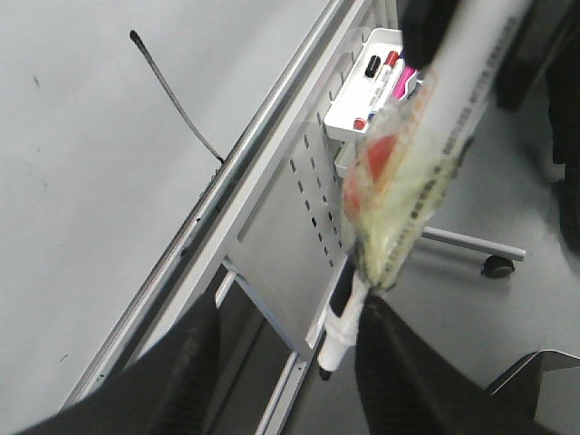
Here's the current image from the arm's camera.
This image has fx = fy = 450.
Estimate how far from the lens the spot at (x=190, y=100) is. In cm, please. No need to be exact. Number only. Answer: 35
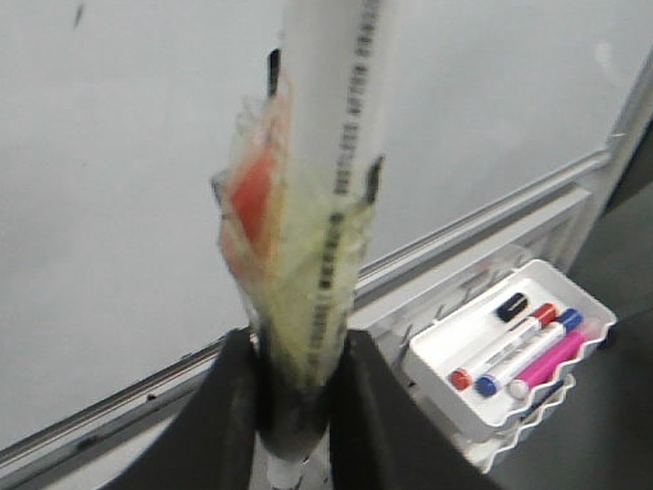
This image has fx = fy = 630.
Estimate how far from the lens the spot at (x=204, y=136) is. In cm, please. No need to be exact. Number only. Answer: 21
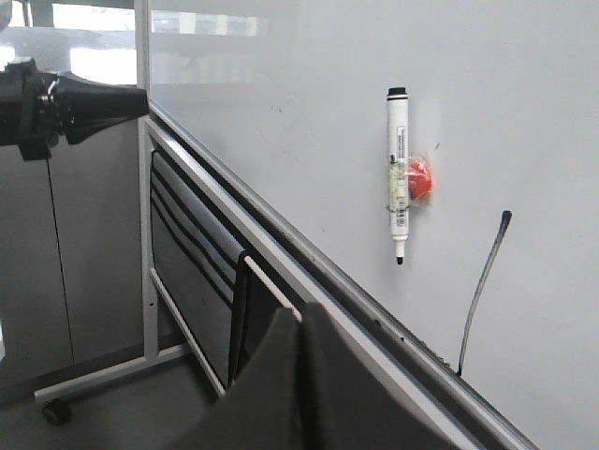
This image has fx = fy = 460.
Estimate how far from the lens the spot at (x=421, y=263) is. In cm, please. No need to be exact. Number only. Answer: 37
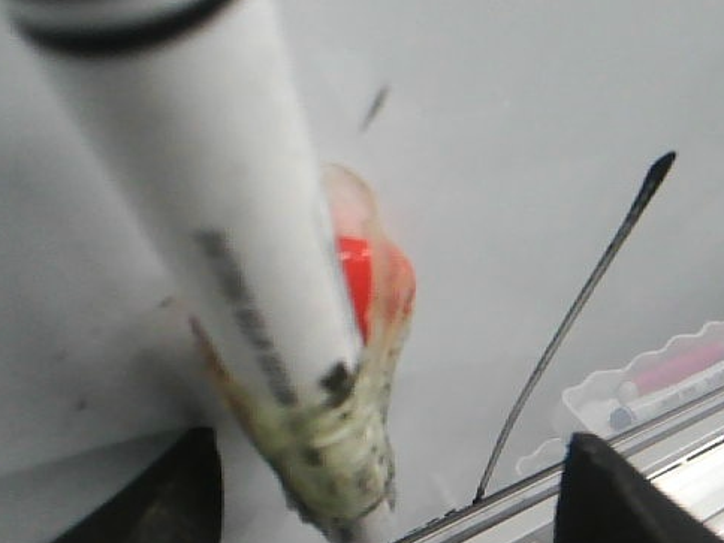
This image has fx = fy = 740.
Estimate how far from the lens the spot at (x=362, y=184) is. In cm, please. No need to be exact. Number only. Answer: 10
